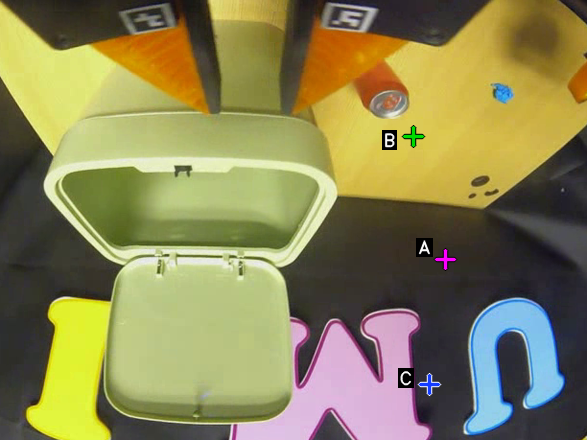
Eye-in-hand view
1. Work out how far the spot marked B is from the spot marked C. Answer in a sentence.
As the crow flies, the spot marked B to the spot marked C is 0.507 m.
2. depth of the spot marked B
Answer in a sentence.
The z-distance from the camera to the spot marked B is 0.546 m.
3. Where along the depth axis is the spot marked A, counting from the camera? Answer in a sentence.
The depth of the spot marked A is 0.614 m.
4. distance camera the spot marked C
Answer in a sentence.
By my estimate, the spot marked C is 0.421 m from the camera.
